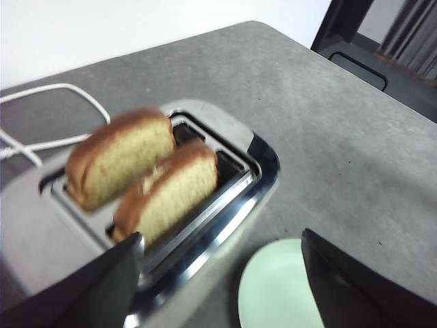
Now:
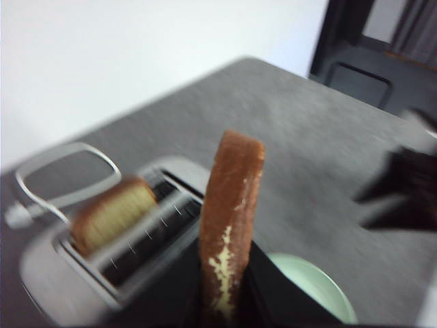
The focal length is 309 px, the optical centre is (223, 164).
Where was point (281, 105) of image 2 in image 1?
[293, 77]
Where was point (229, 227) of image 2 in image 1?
moved
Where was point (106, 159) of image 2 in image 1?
[97, 105]
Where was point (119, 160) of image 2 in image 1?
[111, 109]
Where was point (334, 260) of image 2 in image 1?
[352, 246]
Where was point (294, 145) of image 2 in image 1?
[307, 121]
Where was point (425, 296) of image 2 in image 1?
out of view
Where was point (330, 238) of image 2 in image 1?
[347, 223]
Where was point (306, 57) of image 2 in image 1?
[309, 39]
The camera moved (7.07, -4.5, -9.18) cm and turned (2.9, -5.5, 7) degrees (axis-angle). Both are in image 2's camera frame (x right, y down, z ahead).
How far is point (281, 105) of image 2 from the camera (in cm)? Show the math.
Same point in image 1: (293, 77)
Lens distortion: small
Without the rotation = (293, 77) rotated by (-2.9, 5.5, -7) degrees = (313, 82)
Shift in x = 313 - 281 = 32 px
Pixels from centre = 313 - 223 = 90 px
Depth = (focal length * move right - pixels from centre * move ahead) / shift = (309 * 7.07 - 90 * (-9.18)) / 32 = (2184.63 - (-826.2)) / 32 = 3010.83 / 32 = 94.1 cm
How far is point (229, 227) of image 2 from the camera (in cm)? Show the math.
Same point in image 1: it moved, so can't triangulate
Depth: about 8.8 cm
